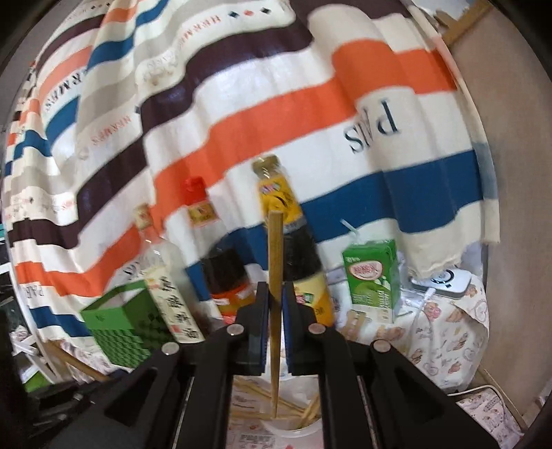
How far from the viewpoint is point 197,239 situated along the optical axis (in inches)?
10.69

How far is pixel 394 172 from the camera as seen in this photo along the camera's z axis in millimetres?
169

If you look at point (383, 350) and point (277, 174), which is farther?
point (277, 174)

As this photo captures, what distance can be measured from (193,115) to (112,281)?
0.38 meters

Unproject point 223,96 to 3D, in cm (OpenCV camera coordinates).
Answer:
(-6.5, -17.4, 22.2)

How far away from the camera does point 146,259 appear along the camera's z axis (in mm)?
274

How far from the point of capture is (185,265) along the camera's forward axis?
30.1 centimetres

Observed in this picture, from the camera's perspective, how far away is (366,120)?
171 mm

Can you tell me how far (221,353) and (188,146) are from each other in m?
0.30

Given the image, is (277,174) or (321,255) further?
(321,255)

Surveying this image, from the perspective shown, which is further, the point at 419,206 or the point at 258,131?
the point at 258,131

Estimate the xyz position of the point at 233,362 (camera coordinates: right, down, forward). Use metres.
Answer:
(-0.015, 0.048, 0.067)

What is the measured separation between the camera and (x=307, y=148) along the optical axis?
248 millimetres

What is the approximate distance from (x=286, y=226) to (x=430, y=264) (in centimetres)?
15.9

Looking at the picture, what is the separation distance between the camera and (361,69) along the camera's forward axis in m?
0.15

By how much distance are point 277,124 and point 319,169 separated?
0.08 meters

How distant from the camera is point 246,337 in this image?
78 millimetres

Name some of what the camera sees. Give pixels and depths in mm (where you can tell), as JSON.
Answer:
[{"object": "chopstick", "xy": [274, 311], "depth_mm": 114}, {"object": "clear cup", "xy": [304, 430]}]
